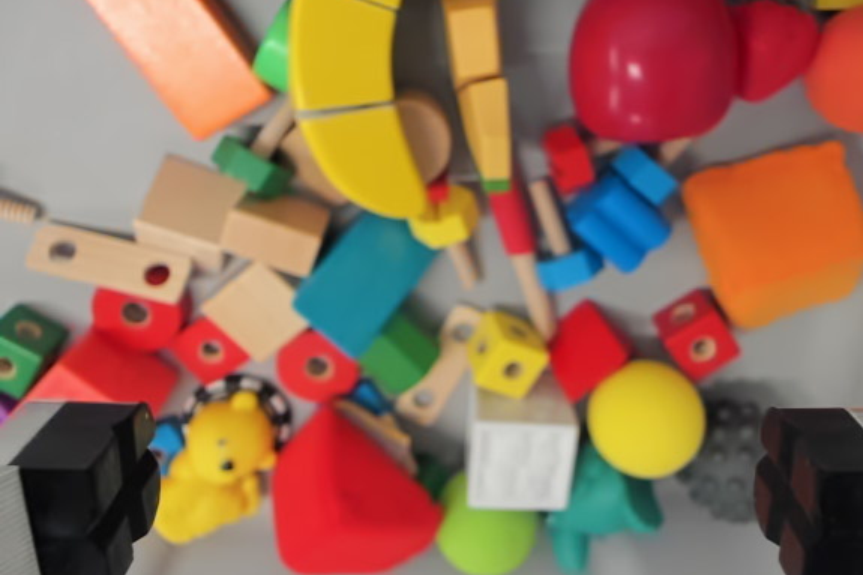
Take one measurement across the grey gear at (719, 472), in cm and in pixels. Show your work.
Physical span ~ 6.6 cm
Edges: (714, 516), (730, 397)
Apparent span = sqrt((730 - 714)**2 + (516 - 397)**2) = 120 px
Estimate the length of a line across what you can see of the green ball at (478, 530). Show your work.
Physical span ~ 5.4 cm
Edges: (444, 511), (525, 558)
Apparent span = sqrt((525 - 444)**2 + (558 - 511)**2) = 94 px
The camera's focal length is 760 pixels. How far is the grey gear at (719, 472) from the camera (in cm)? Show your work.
Depth = focal length * physical span / apparent span = 760 * 6.6 / 120 = 41.8 cm
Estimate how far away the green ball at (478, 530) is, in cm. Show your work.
Depth = focal length * physical span / apparent span = 760 * 5.4 / 94 = 43.7 cm
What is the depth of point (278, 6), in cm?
36.8
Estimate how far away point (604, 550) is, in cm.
45.1
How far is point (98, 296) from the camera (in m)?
0.403
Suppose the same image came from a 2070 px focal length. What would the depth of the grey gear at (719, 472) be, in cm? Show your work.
Depth = focal length * physical span / apparent span = 2070 * 6.6 / 120 = 113.8 cm
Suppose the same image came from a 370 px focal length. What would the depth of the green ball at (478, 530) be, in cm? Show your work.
Depth = focal length * physical span / apparent span = 370 * 5.4 / 94 = 21.3 cm
